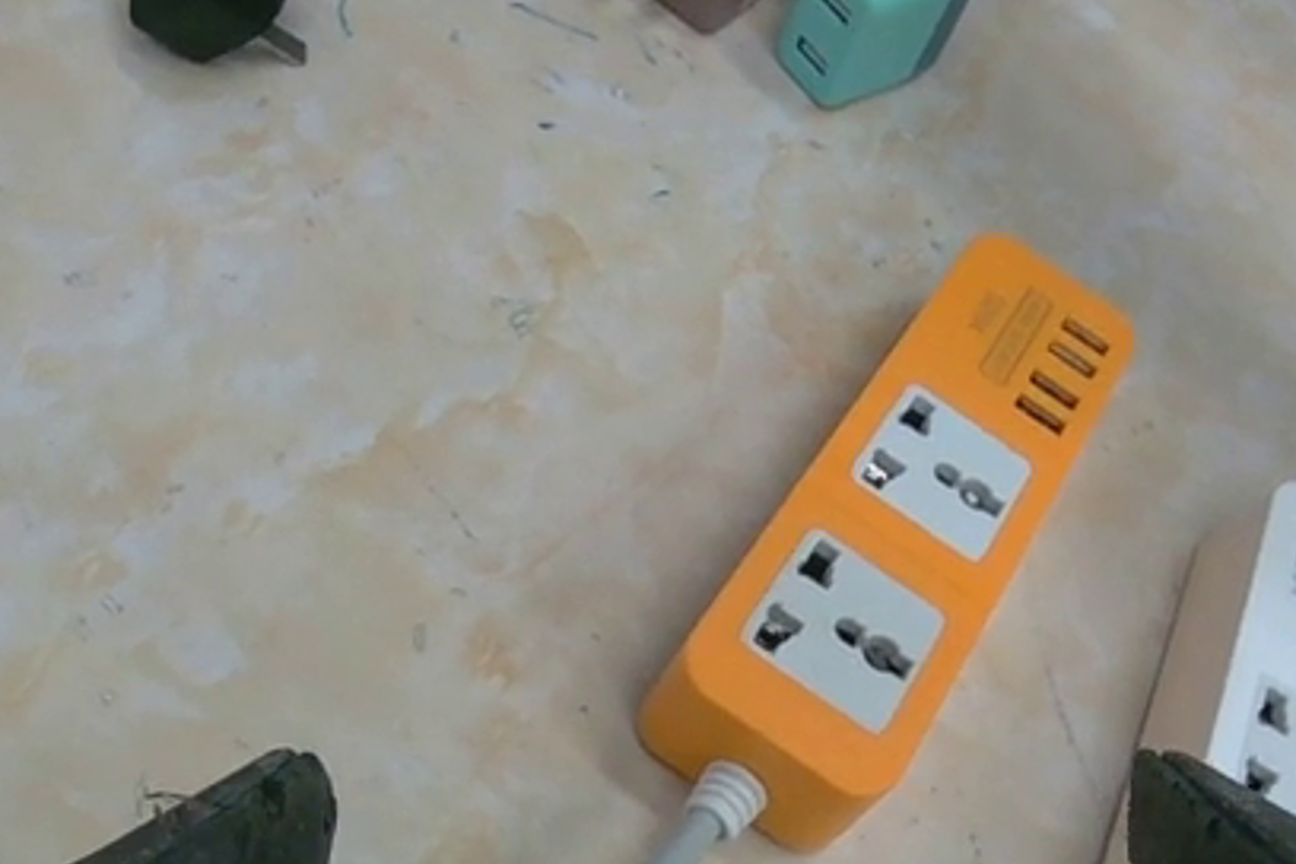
Which way, left or right in the image, would the orange socket strip @ (798, 694) be shoved if the white plastic power strip @ (1294, 668) were pushed straight into it? Answer in JSON.
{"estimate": "left"}
Does dragging the white plastic power strip @ (1294, 668) rightward take it away from the middle of the image? Answer in JSON.
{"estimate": "yes"}
